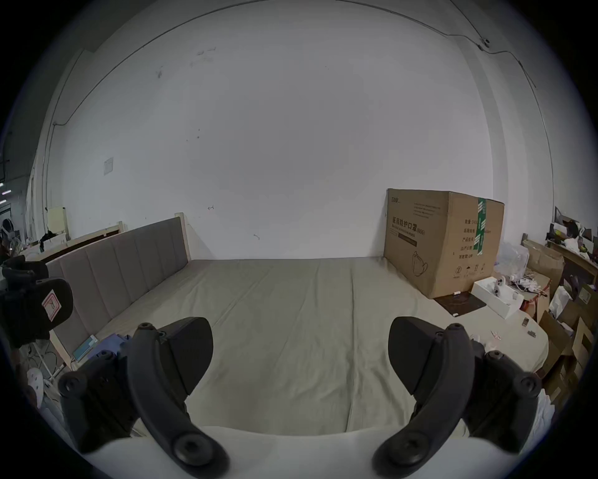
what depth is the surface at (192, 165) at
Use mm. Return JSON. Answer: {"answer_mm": 1089}
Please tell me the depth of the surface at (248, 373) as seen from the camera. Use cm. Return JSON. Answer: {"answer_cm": 38.5}
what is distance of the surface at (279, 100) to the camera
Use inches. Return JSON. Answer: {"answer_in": 38.2}
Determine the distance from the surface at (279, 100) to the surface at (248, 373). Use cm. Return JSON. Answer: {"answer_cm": 144.6}
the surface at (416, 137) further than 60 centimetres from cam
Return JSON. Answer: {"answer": true}
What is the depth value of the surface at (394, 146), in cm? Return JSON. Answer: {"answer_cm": 102.6}
